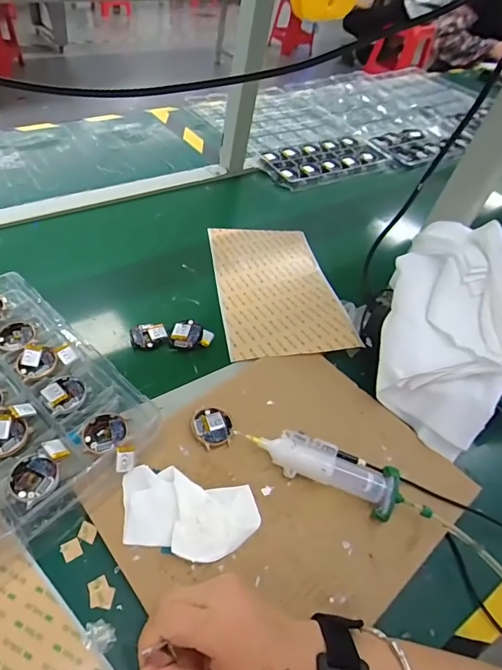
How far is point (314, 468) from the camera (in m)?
0.400
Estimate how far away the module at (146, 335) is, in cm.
54.5
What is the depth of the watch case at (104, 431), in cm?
41.0
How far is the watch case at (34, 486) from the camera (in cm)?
38.0
